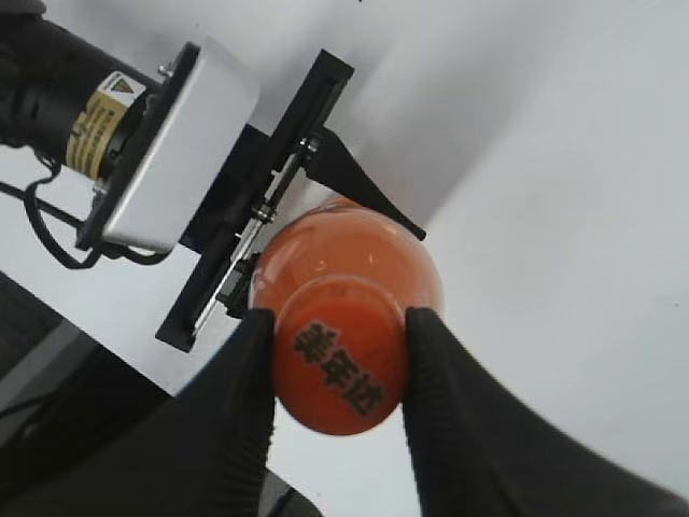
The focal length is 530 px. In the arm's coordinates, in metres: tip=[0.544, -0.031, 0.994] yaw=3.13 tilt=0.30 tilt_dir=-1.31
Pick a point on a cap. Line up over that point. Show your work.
Cap: at (342, 350)
Where the gripper would land: (341, 349)
Error right in the image ~ 0.001 m
Error up in the image ~ 0.005 m
Image right, in the arm's axes = (cos(yaw), sin(yaw)) = (cos(3.13), sin(3.13)) = (-1.000, 0.012)
Image up, in the arm's axes = (-sin(yaw), cos(yaw)) = (-0.012, -1.000)
Move = error right * image right + error up * image up = 0.001 * (-1.000, 0.012) + 0.005 * (-0.012, -1.000) = (-0.001, -0.005) m
Goal = tip + move = (0.544, -0.031) + (-0.001, -0.005) = (0.543, -0.036) m
Length of the move = sqrt((-0.001)**2 + (-0.005)**2) = 0.005 m
Lined up before moving (within 0.02 m)? 0.005 < 0.02, so yes
